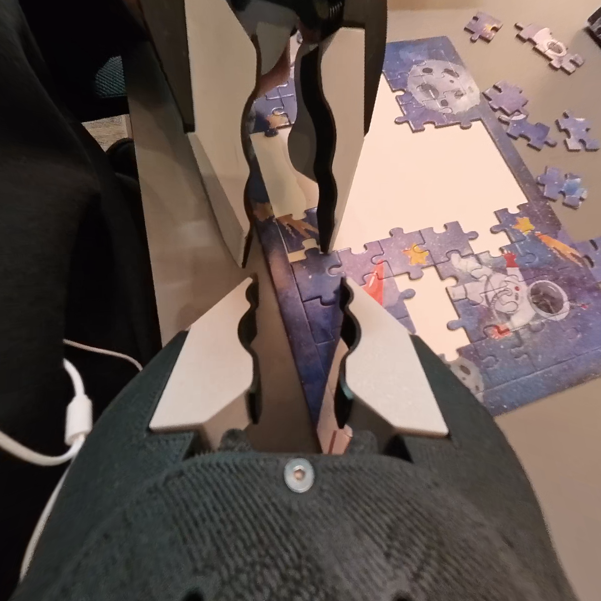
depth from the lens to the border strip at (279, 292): 15.9 centimetres.
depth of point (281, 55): 13.2 centimetres.
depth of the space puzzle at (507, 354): 15.9 centimetres.
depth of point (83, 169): 14.6 centimetres.
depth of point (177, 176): 17.6 centimetres.
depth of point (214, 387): 7.2 centimetres.
